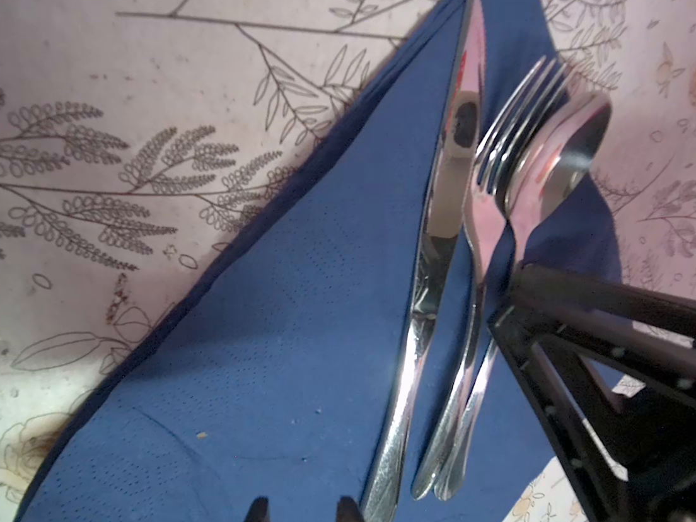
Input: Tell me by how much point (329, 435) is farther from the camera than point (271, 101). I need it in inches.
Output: 1.6 in.
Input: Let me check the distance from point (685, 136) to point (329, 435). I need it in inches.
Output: 7.7 in.
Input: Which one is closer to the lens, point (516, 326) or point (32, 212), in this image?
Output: Point (32, 212).
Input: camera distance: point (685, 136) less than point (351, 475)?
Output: No.
